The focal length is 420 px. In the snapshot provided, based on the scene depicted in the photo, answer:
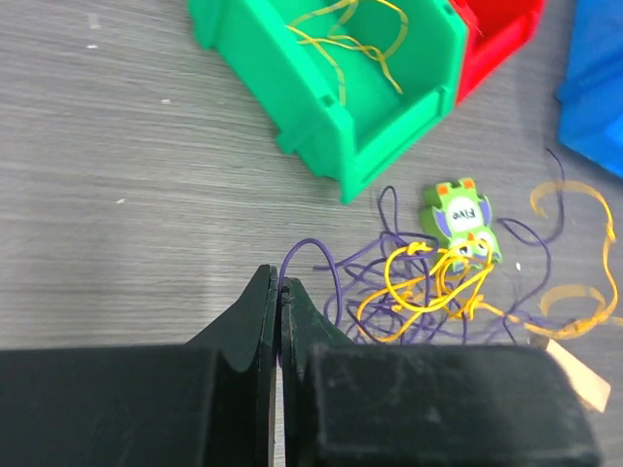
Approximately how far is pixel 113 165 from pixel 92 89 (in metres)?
0.050

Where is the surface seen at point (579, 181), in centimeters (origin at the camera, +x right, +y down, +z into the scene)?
(25.1, -4.9, 40.6)

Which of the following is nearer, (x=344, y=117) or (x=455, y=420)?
(x=455, y=420)

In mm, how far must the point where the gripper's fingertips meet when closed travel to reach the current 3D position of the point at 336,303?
154

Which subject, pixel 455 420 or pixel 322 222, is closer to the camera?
pixel 455 420

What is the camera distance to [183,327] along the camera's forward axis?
0.834ft

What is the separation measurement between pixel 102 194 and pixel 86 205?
0.012m

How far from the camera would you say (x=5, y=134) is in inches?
9.17

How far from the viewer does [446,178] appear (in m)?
0.348

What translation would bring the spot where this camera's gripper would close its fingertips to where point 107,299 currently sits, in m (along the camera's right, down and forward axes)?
(-0.109, 0.020, 0.092)

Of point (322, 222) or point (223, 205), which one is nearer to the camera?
point (223, 205)

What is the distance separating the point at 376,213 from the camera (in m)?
0.318

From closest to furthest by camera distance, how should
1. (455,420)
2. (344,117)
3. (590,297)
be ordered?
(455,420) < (344,117) < (590,297)

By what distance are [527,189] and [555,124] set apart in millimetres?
80

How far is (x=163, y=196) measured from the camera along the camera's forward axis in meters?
0.261

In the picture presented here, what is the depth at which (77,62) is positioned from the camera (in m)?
0.254

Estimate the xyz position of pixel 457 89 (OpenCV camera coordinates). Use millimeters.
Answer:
(105, -104, 311)

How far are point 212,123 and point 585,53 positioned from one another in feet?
1.165

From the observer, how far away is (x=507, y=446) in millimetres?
31

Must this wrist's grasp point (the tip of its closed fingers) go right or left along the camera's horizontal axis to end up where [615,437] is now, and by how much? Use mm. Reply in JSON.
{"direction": "right", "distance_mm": 34}

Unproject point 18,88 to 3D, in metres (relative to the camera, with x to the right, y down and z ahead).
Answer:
(-0.175, -0.087, 0.239)

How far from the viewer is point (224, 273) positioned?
26.9cm

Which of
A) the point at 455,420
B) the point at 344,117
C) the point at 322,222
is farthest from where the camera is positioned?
the point at 322,222

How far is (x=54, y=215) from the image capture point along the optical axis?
237 millimetres

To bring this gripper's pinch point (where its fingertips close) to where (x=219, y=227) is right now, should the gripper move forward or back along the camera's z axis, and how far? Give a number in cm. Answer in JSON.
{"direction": "forward", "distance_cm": 12.3}

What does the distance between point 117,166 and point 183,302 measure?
93 millimetres

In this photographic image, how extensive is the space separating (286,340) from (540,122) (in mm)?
397
